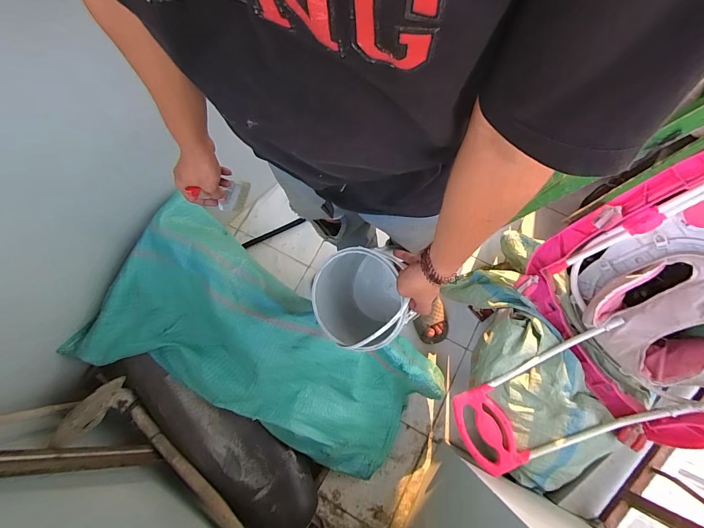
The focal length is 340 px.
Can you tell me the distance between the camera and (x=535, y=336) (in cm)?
87.9

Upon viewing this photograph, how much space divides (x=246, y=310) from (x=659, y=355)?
3.250 feet

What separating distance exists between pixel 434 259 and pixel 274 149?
0.749ft

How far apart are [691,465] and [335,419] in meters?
1.388

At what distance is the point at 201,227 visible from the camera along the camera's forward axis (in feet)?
2.956

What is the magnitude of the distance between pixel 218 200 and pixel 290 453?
0.713m

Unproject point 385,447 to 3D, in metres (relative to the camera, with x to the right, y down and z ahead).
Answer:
(0.103, 0.556, 1.023)

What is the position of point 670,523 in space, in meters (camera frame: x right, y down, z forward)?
(0.733, 0.599, 0.779)

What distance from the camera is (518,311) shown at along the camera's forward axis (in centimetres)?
93.2

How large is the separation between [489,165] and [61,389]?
119.1 cm

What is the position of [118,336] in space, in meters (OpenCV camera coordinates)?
(-0.603, 0.186, 0.873)

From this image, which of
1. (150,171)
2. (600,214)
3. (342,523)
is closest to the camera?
(600,214)

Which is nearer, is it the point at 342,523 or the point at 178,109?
the point at 178,109

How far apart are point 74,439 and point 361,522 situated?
2.716 ft

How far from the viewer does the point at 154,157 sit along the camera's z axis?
912mm

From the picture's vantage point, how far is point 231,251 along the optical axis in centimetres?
88.3

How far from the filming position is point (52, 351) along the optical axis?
0.893 m

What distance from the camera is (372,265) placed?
30.41 inches

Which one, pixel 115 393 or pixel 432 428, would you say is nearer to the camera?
pixel 115 393

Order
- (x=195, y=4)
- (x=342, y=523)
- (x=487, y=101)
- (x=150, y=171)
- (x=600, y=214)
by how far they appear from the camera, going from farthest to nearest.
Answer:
(x=342, y=523), (x=150, y=171), (x=600, y=214), (x=487, y=101), (x=195, y=4)

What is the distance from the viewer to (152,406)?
94.9 cm

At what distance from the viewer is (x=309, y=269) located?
1.183m

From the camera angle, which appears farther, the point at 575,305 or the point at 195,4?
the point at 575,305
